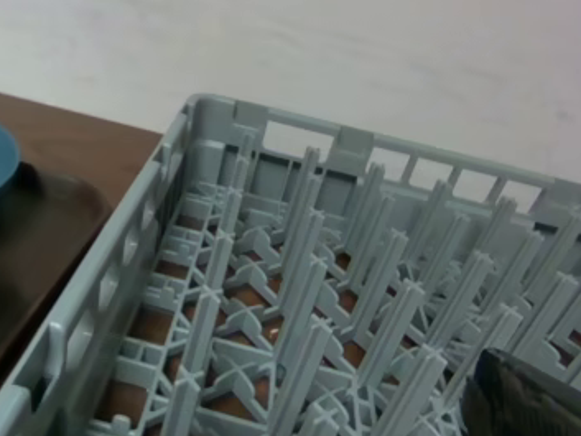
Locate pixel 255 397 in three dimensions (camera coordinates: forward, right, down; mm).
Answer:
(308, -21, 102)

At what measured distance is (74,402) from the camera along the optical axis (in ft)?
0.74

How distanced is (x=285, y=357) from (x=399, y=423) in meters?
0.08

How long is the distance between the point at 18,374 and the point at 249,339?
19.3 cm

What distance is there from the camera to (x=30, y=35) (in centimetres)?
56.6

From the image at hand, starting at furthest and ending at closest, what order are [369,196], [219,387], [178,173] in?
[369,196] > [178,173] > [219,387]

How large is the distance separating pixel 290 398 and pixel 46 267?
7.85 inches

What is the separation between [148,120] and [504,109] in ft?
1.26

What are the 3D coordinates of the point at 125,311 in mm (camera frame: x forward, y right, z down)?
(305, -97, 56)

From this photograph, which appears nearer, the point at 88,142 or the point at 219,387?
the point at 219,387

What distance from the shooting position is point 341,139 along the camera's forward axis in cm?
48.6

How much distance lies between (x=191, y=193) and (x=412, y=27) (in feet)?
0.93

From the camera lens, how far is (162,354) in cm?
30.6

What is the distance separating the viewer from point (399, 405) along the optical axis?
0.911 ft

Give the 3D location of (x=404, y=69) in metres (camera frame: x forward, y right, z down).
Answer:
(0.582, 0.115, -0.155)

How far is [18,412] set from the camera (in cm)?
16.1

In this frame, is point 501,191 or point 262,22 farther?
point 262,22

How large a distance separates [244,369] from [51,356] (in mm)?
143

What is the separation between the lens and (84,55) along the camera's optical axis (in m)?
0.58

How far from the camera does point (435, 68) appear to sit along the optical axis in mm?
581

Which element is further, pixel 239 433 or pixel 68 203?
pixel 68 203

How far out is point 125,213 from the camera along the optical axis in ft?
0.89

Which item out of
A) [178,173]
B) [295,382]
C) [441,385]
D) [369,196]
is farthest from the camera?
[369,196]
